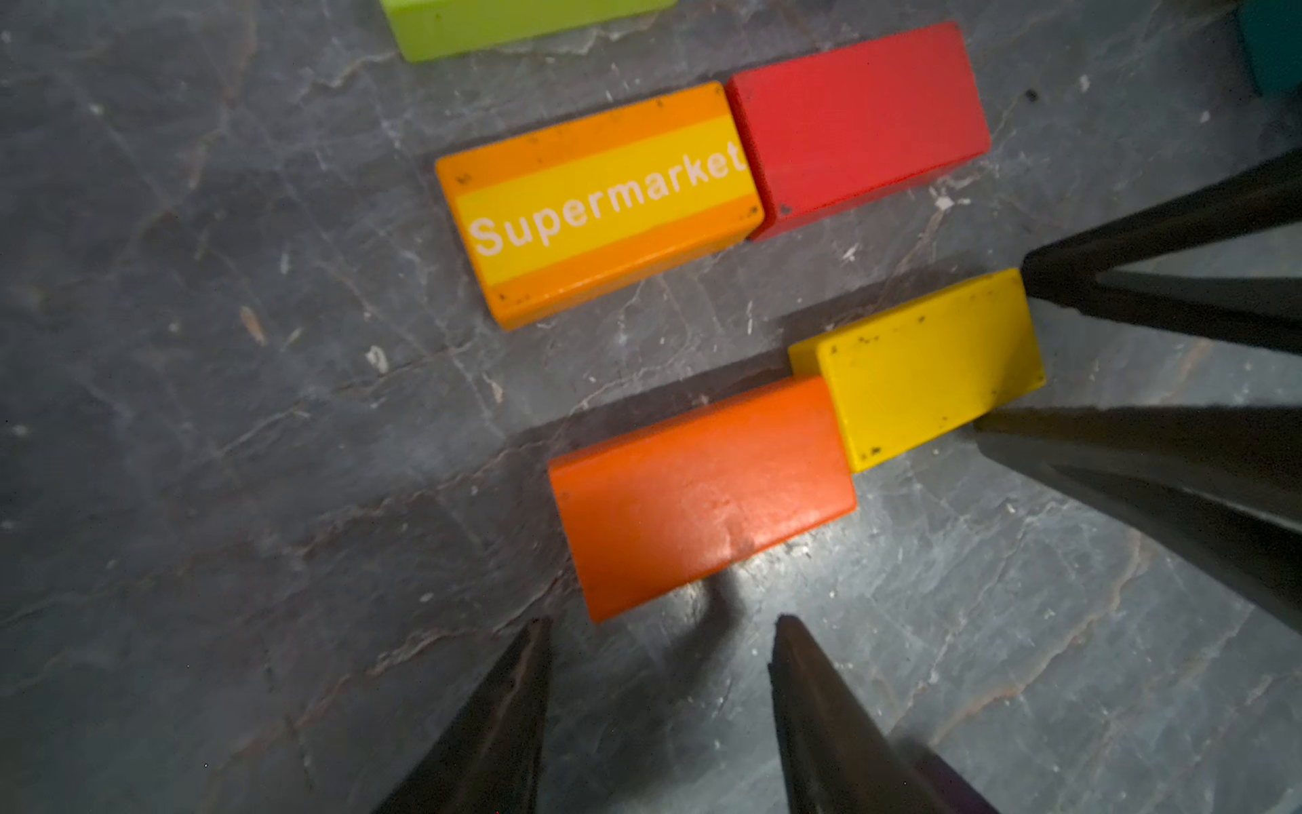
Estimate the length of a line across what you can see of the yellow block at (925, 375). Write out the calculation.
Physical size ≈ 3.0 cm
Edge pixels: (899, 306), (947, 432)
Apparent size = √((947 − 899)² + (432 − 306)²) = 135 px
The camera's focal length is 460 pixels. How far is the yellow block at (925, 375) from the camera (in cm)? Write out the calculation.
Distance = focal length × physical size / apparent size = 460 × 3.0 / 135 = 10.2 cm
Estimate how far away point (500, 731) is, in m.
0.06
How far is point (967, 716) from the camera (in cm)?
12.4
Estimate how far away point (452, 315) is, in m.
0.09
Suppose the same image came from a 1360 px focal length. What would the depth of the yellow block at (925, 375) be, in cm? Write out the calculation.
Distance = focal length × physical size / apparent size = 1360 × 3.0 / 135 = 30.2 cm
